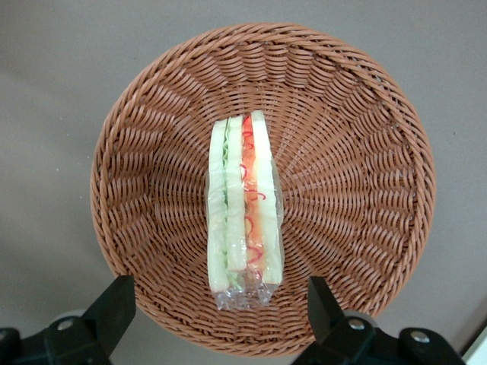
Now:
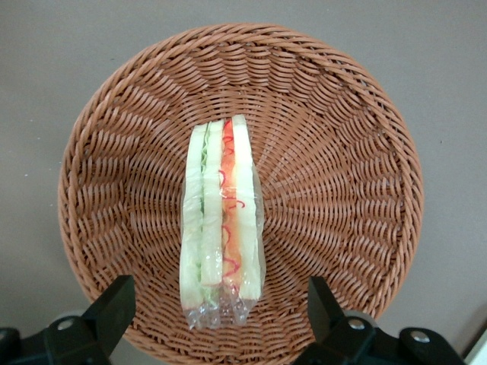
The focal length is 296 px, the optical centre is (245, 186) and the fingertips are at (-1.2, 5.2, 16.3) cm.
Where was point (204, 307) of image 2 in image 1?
[231, 291]
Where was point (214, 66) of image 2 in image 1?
[234, 64]
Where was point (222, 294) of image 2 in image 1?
[247, 279]
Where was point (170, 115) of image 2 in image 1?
[191, 111]
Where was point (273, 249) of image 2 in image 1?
[290, 238]
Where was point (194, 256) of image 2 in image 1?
[220, 245]
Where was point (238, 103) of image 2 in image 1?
[256, 98]
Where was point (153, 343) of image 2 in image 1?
[179, 324]
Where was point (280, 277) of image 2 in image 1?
[296, 264]
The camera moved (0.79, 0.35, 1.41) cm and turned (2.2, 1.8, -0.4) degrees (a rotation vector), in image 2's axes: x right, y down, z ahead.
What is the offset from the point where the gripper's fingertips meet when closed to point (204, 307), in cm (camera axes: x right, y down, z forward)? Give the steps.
Same point in image 1: (231, 291)
Lens distortion: small
Corrected for the turn = (231, 291) rotated by (-2.2, -1.8, 0.4) degrees = (221, 304)
Shift in x = 221 - 204 = 17 px
Pixels from centre = 221 - 245 = -24 px
Depth = (focal length · move right - pixels from centre · move ahead) / shift = (296 · 0.79 - (-24) · 1.41) / 17 = (233.84 - (-33.84)) / 17 = 267.68 / 17 = 15.7 cm
Right of the camera = (x - centre x) · depth / focal length = (204 - 245) · 15.7 / 296 = -2.2 cm
Down from the camera = (y - centre y) · depth / focal length = (307 - 186) · 15.7 / 296 = 6.4 cm
Offset = (right, down, depth) - fingertips = (-2.2, 6.4, 15.7) - (-1.2, 5.2, 16.3) = (-1.0, 1.2, -0.6) cm
Between the fingers? maybe
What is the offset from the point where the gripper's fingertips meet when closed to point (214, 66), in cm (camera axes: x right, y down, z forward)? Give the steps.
Same point in image 1: (234, 64)
Lens distortion: small, but the point shifts too little to triangulate reliably
Depth ≈ 23.8 cm
Right of the camera = (x - centre x) · depth / focal length = (214 - 245) · 23.8 / 296 = -2.5 cm
Down from the camera = (y - centre y) · depth / focal length = (66 - 186) · 23.8 / 296 = -9.6 cm
Offset = (right, down, depth) - fingertips = (-2.5, -9.6, 23.8) - (-1.2, 5.2, 16.3) = (-1.3, -14.8, 7.5) cm
Between the fingers? no
